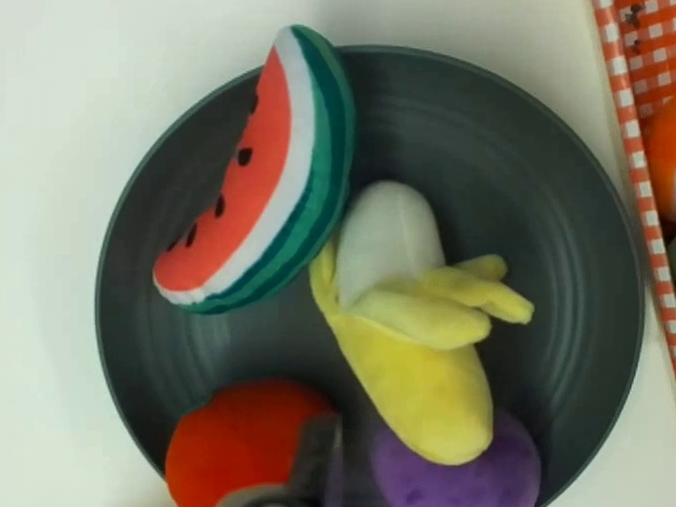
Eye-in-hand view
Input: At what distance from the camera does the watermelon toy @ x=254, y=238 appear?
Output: Approximately 29.1 cm.
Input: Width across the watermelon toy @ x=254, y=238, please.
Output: Looks like 4.8 cm.
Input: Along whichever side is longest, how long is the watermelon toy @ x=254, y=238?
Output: My estimate is 11.9 cm.
